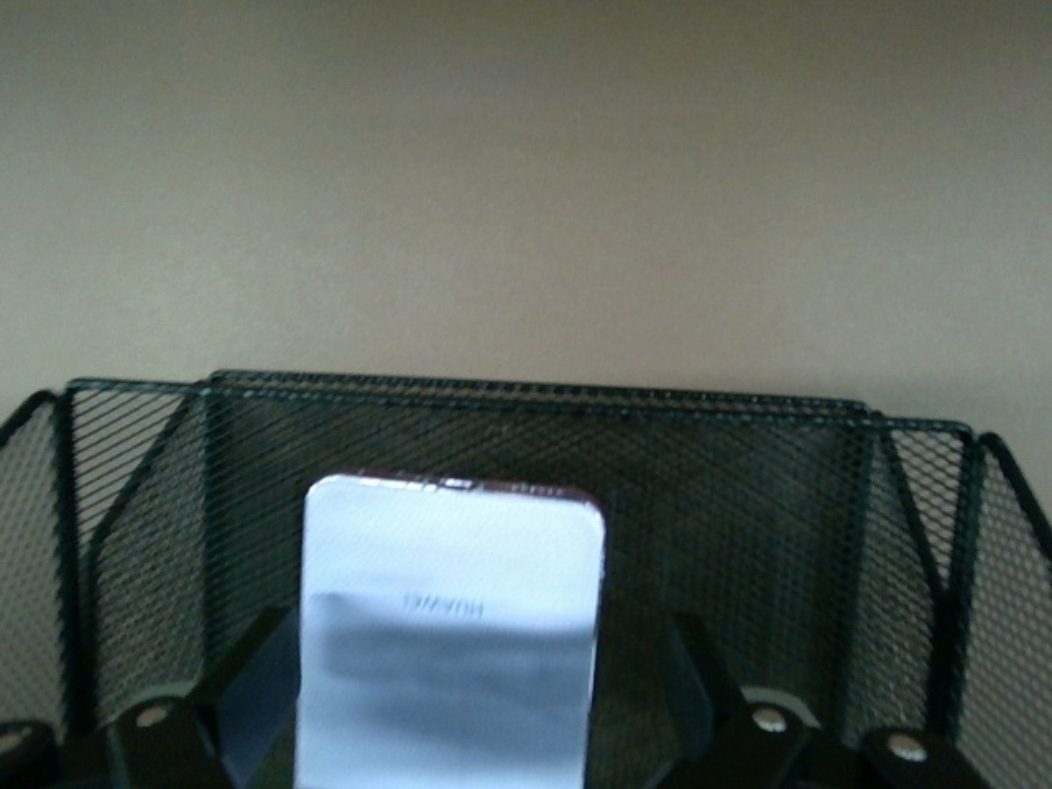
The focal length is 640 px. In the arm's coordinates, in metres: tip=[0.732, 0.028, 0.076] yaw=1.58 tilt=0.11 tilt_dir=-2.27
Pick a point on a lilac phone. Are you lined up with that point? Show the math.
Lilac phone: at (452, 643)
Going straight down, the gripper lands at: (488, 628)
Gap right in the image ~ -0.007 m
Gap up in the image ~ 0.000 m
Image right, in the arm's axes = (cos(yaw), sin(yaw)) = (cos(1.58), sin(1.58)) = (-0.009, 1.000)
Image up, in the arm's axes = (-sin(yaw), cos(yaw)) = (-1.000, -0.009)
Move = gap right * image right + gap up * image up = -0.007 * (-0.009, 1.000) + 0.000 * (-1.000, -0.009) = (0.000, -0.007) m
New position = tip + move = (0.732, 0.028) + (0.000, -0.007) = (0.732, 0.021) m
Length of the move = sqrt(0.000**2 + (-0.007)**2) = 0.007 m
Lined up (within 0.02 m)? 0.007 < 0.02, so yes
